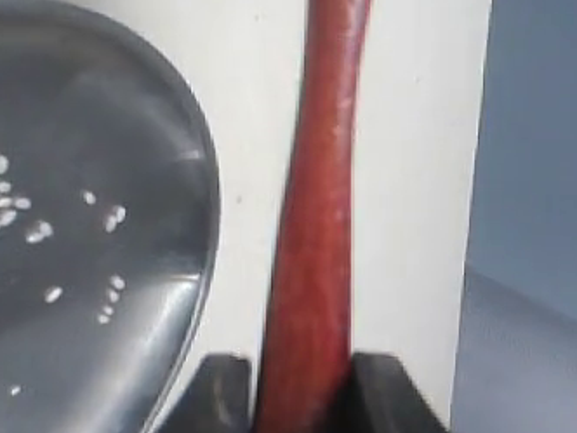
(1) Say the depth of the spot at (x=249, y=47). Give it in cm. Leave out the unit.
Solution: 30.7
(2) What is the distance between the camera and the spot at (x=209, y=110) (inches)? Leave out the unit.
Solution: 11.8
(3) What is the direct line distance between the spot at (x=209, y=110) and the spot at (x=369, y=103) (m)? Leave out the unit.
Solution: 0.125
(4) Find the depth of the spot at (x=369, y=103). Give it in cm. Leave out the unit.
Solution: 40.5
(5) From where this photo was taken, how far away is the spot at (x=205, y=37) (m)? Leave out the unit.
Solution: 0.284
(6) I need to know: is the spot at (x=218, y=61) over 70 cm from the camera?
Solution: No.
